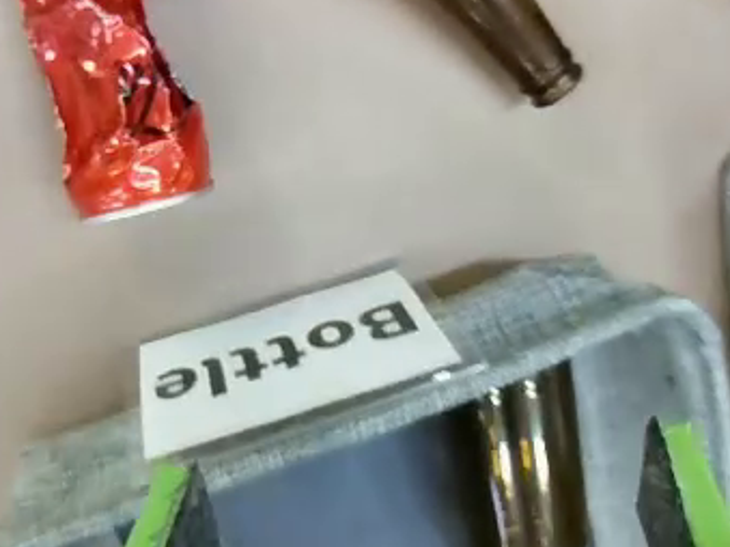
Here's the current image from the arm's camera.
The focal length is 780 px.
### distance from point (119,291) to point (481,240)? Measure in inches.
6.0 in

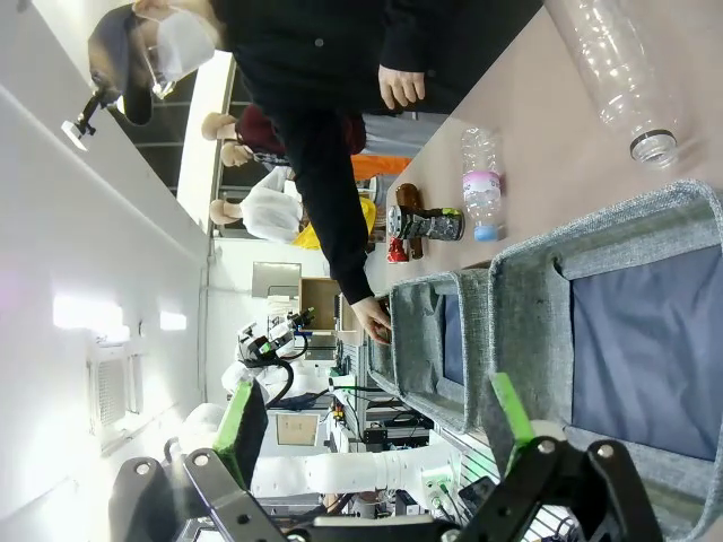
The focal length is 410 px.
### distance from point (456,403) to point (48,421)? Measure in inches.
90.0 in

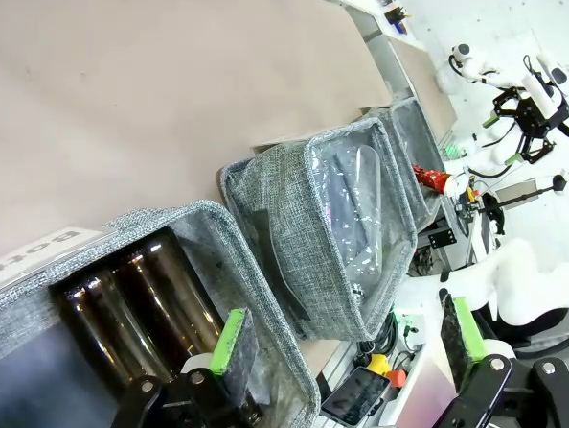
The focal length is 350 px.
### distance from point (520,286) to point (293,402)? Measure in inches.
24.2 in

